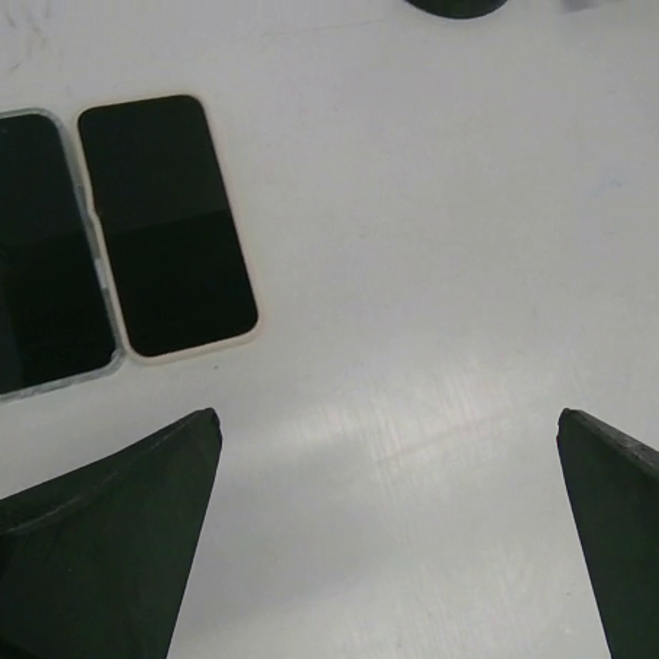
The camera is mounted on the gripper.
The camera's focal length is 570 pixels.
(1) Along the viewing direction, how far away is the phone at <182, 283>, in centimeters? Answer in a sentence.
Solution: The phone at <182, 283> appears at a camera distance of 30.9 cm.
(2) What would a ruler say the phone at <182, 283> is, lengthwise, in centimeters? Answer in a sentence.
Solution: Taking its longest dimension, the phone at <182, 283> measures about 14.5 cm.
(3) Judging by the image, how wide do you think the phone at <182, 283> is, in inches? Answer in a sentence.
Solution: The true width of the phone at <182, 283> is 2.7 in.
